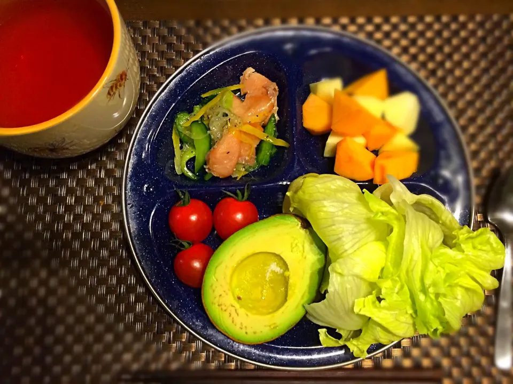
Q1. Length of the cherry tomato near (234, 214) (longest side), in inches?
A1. 1.4 inches end to end.

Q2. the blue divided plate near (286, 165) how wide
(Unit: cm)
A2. roughly 23.7 centimeters

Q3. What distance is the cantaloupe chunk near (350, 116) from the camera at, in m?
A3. The depth is 0.387 meters.

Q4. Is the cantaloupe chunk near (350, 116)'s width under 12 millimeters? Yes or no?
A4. No

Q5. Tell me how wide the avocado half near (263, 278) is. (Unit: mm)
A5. About 68 millimeters.

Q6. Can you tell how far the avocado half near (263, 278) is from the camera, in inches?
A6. 14.9 inches from the camera.

